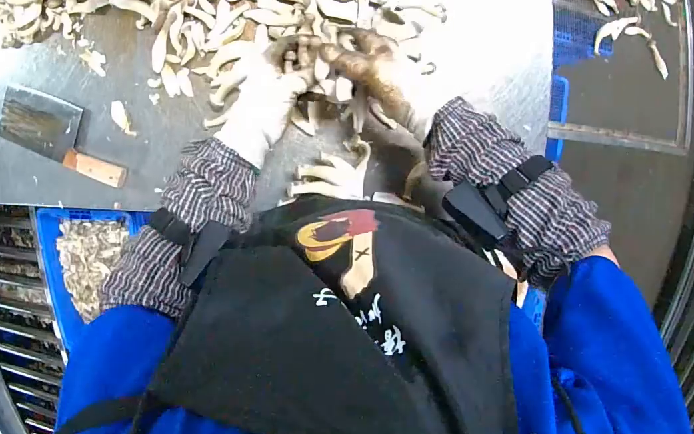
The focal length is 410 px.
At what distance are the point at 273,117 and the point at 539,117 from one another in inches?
17.26

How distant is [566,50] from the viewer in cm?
73.6

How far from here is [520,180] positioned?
0.38 m

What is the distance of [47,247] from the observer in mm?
1105

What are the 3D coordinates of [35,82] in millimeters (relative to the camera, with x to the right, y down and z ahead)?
(-519, -229, 513)

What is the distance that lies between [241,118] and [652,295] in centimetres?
226.4

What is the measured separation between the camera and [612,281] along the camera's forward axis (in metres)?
0.30

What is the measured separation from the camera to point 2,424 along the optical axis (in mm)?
781

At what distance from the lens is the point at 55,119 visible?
52.6 cm

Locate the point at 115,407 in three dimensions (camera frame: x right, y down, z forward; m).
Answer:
(-0.155, 0.134, 0.225)

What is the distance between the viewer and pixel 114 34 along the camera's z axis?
50.6 centimetres

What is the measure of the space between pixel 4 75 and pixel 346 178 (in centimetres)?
63.2

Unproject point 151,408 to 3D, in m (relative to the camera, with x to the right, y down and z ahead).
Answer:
(-0.124, 0.128, 0.224)

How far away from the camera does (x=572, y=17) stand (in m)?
0.69

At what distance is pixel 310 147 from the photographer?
59.3 cm
